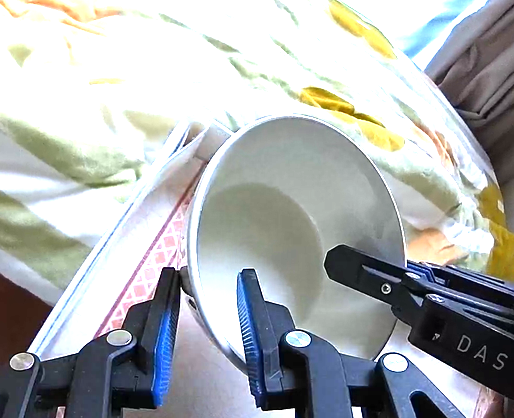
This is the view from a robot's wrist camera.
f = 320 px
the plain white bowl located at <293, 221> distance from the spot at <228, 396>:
0.114 metres
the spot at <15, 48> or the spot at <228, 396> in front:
The spot at <228, 396>
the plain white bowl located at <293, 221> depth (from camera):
0.164 metres
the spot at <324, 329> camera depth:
0.154 metres
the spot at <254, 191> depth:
0.152 metres
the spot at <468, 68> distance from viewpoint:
1.004 metres
